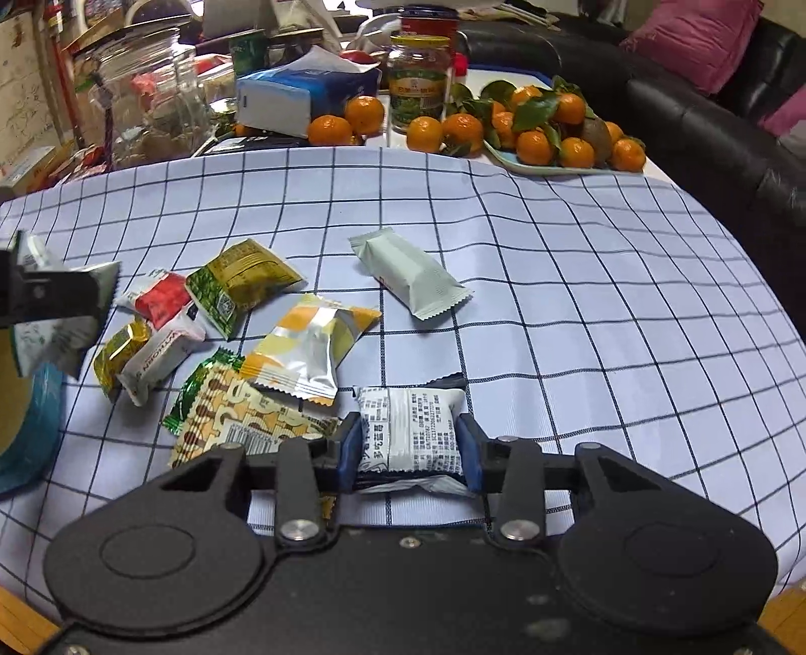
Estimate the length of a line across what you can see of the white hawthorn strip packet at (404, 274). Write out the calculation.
True size: about 3.1 cm
Endpoints: (390, 291), (423, 252)
Size in the image = sqrt((423 - 390)^2 + (291 - 252)^2) = 51 px
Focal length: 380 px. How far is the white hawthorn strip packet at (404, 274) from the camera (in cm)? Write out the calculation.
Depth = focal length * true size / size in the image = 380 * 3.1 / 51 = 23.1 cm
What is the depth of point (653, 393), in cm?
18.4
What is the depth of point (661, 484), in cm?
6.3
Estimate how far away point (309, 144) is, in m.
0.335
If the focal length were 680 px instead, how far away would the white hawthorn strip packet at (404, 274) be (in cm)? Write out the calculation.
Depth = focal length * true size / size in the image = 680 * 3.1 / 51 = 41.3 cm
